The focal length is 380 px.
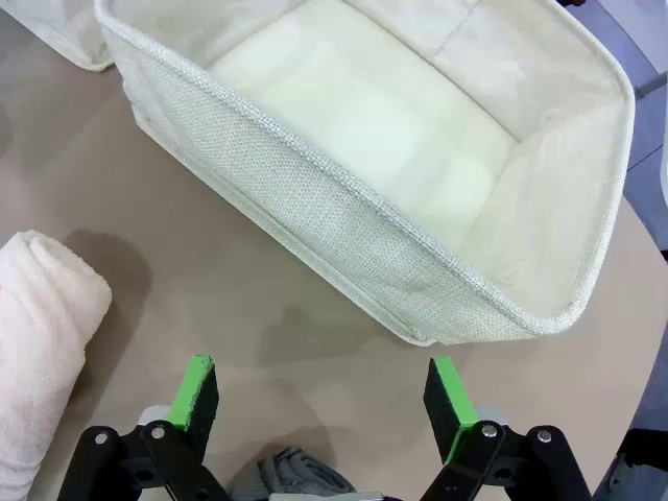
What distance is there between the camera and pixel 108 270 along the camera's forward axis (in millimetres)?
219

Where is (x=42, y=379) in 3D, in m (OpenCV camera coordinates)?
(-0.162, 0.068, 0.158)

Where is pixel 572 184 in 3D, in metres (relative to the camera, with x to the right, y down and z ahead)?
(0.139, -0.043, 0.189)

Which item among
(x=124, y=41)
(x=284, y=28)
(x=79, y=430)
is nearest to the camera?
(x=124, y=41)

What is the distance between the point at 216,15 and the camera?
0.223m

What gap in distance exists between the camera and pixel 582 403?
0.910 feet

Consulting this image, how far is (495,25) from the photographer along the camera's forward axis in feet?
0.761

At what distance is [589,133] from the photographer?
202 mm

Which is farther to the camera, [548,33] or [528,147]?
[528,147]

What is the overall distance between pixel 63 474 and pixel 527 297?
0.322 m

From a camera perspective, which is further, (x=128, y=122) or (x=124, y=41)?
(x=128, y=122)

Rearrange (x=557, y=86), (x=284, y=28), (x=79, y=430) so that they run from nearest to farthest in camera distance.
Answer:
(x=79, y=430)
(x=557, y=86)
(x=284, y=28)

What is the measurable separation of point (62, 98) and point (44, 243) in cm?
14.9

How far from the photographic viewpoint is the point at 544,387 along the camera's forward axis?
27.0 centimetres

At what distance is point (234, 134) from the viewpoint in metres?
0.144

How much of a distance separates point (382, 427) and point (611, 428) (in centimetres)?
25.7

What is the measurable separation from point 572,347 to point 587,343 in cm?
2.1

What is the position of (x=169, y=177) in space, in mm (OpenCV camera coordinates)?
(-111, -54, 235)

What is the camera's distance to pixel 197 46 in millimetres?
226

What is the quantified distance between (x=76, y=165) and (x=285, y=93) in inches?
6.38

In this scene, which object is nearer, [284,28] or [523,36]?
[523,36]

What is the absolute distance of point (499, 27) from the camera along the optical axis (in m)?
0.231

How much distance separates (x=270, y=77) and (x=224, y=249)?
0.431ft
